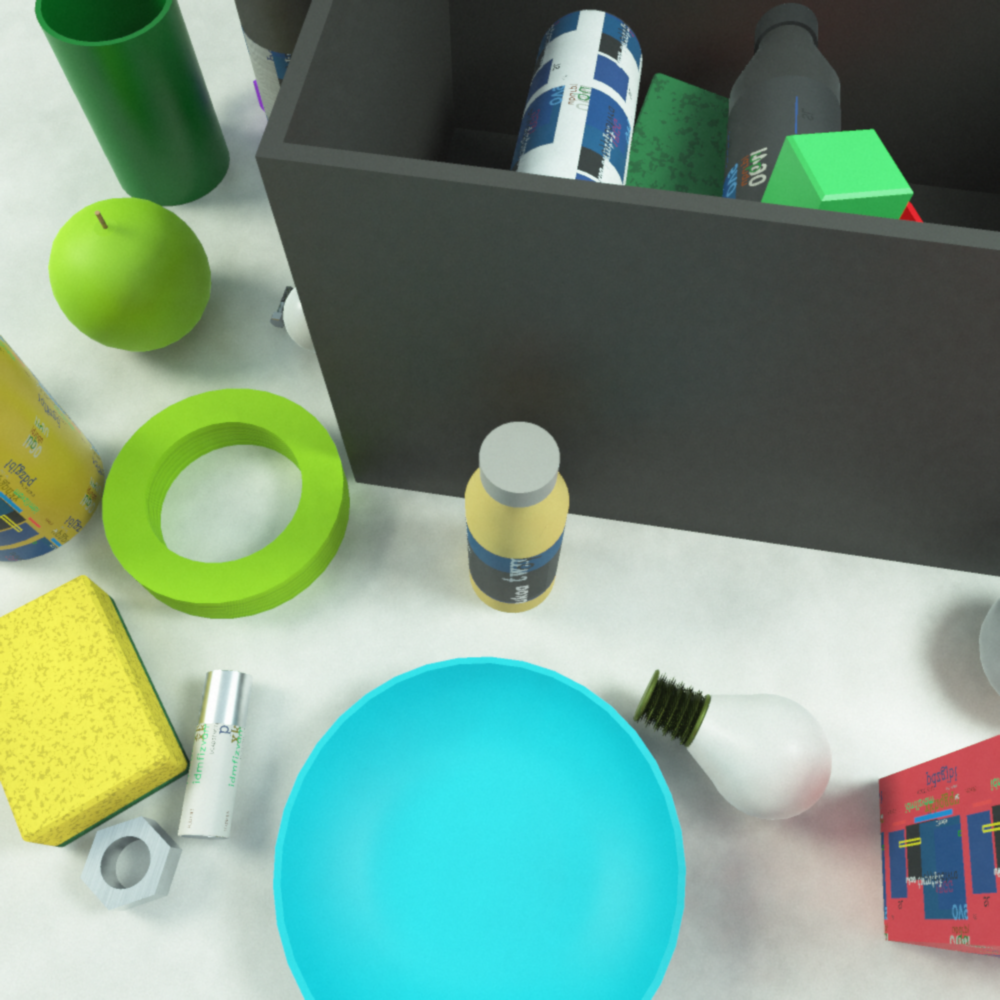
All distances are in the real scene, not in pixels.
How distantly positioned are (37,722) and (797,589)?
1.154 feet

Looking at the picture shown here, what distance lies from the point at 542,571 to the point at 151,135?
0.330 meters

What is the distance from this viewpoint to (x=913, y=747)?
1.353ft

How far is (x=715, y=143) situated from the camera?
44.7cm

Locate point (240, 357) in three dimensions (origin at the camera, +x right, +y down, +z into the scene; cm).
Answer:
(-14.4, -7.9, 49.9)

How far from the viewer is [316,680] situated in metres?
0.423

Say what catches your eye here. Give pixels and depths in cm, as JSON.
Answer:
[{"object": "bulb", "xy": [745, 745], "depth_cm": 36.6}, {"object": "sponge", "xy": [78, 716], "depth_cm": 38.2}]

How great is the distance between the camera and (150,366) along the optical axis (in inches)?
19.53

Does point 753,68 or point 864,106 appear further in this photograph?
point 864,106

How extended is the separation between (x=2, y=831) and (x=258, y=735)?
11.5 centimetres

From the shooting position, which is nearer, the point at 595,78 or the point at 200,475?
the point at 595,78

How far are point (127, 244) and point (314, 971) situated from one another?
34.0 centimetres

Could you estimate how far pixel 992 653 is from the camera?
39.6 cm

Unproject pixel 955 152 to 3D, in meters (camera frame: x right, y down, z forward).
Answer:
(0.267, -0.204, 0.528)

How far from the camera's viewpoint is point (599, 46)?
42.5 centimetres

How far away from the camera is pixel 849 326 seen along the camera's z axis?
0.968 feet

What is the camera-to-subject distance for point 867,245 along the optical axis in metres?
0.261

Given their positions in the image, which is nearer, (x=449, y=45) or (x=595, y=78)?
(x=595, y=78)
